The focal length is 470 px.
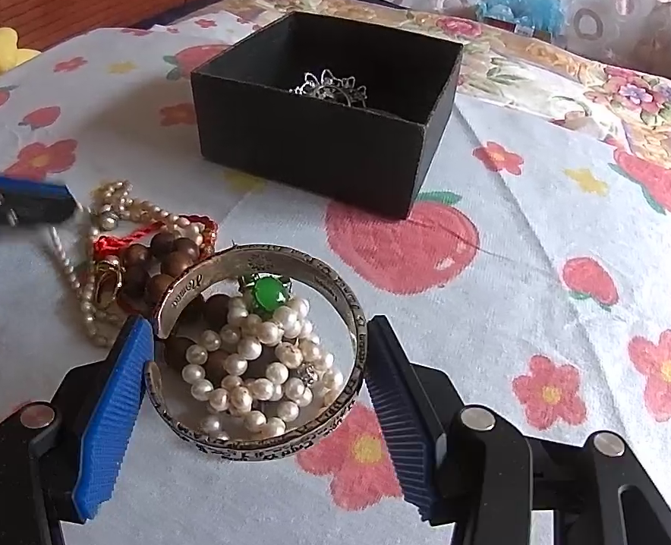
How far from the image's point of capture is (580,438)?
163 mm

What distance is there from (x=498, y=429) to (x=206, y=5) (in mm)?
1357

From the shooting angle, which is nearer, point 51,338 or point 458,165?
point 51,338

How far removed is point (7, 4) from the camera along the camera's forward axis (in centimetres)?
65.8

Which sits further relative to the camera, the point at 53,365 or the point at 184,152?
the point at 184,152

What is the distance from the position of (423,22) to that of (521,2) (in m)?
0.776

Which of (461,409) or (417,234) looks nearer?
(461,409)

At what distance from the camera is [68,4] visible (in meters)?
0.813

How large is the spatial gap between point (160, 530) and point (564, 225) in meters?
0.245

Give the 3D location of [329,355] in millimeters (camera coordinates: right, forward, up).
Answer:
(-2, 170, -30)

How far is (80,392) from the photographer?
8.1cm

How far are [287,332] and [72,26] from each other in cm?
108.5

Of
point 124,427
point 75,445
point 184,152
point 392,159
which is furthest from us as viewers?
point 184,152

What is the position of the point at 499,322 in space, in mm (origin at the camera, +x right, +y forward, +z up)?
(73, 200, -23)

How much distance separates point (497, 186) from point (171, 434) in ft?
0.721

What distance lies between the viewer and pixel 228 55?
0.245 metres

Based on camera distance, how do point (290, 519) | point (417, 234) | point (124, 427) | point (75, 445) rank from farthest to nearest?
point (417, 234), point (290, 519), point (124, 427), point (75, 445)

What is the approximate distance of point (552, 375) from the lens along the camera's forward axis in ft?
0.599

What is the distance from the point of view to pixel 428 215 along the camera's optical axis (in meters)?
0.244

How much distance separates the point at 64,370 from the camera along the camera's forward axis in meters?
0.164

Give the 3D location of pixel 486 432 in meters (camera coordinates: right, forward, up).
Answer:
(0.027, 0.077, -0.029)

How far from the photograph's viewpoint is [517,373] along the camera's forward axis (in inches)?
7.21

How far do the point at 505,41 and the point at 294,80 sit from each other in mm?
1124
